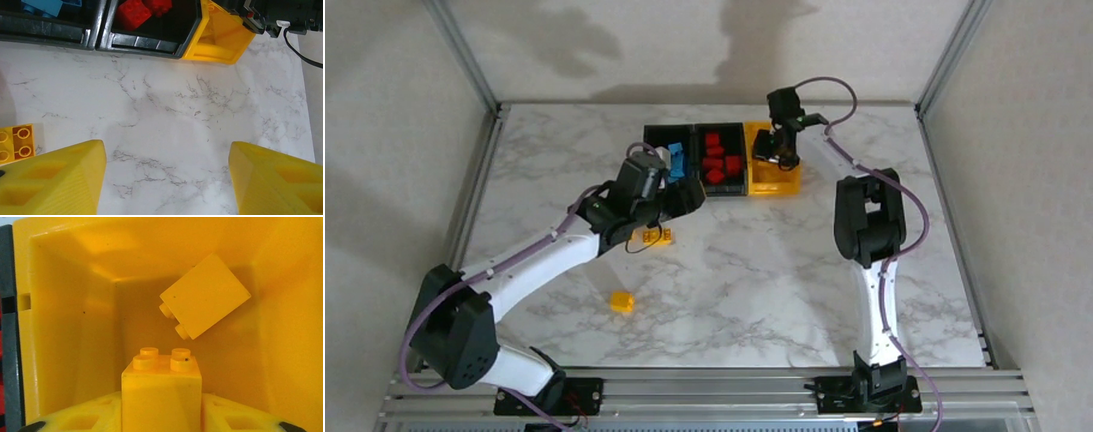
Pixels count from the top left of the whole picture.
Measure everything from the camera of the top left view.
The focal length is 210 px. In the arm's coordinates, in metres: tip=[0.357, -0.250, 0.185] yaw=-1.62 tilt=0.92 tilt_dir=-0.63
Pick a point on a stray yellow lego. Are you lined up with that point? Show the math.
Stray yellow lego: pixel (14, 143)
Where the gripper would land if it went straight down: (77, 138)
Offset right in the picture: about -0.058 m
Offset up in the picture: about -0.004 m
Picture right, in the arm's axes = (cos(yaw), sin(yaw)) = (cos(-1.62), sin(-1.62)) = (-0.049, -0.999)
Picture up, in the arm's axes = (-sin(yaw), cos(yaw)) = (0.999, -0.049)
Move = offset right * picture right + offset up * picture up = -0.058 * (-0.049, -0.999) + (-0.004) * (0.999, -0.049) = (-0.001, 0.058) m
New position = tip + move = (0.357, -0.250) + (-0.001, 0.058) = (0.356, -0.192) m
Distance to move = sqrt((-0.001)^2 + 0.058^2) = 0.058 m
Lined up (within 0.02 m)? 0.058 >= 0.02, so no
